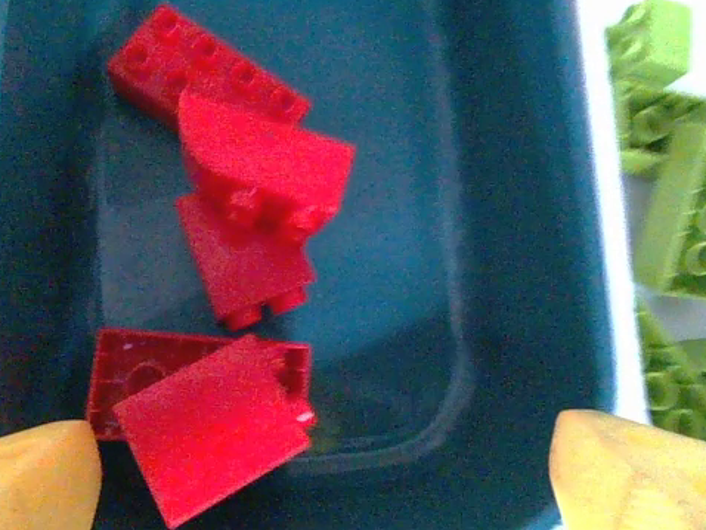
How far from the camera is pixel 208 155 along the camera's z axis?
5.62 inches

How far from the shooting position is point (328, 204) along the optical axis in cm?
14.8

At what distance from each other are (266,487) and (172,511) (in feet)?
0.181

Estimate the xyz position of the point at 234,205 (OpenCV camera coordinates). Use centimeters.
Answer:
(-3.1, -1.5, 14.7)

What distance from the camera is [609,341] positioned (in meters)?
0.161

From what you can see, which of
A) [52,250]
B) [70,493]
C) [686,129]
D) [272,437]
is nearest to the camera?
[70,493]

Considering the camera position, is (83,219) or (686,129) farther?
(686,129)

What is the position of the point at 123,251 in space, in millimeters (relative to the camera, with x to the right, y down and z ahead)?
(-79, -5, 193)

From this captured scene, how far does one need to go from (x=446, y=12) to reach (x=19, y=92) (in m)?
0.166

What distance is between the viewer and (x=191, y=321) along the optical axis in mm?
195

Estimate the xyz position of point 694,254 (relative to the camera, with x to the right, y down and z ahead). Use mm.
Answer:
(128, -4, 224)

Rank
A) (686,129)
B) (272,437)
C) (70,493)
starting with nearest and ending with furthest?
(70,493), (272,437), (686,129)

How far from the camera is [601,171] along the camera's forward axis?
0.569 feet

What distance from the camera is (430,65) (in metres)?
0.235

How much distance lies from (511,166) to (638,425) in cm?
12.5

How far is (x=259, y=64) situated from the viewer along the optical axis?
218mm

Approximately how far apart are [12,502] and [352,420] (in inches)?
5.66

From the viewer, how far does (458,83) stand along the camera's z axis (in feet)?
0.749

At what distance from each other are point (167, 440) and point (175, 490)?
11 millimetres

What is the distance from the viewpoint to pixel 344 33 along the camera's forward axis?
23.0 centimetres

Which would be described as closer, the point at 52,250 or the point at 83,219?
the point at 52,250

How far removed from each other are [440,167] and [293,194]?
9.8cm

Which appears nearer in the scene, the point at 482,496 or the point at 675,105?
the point at 482,496
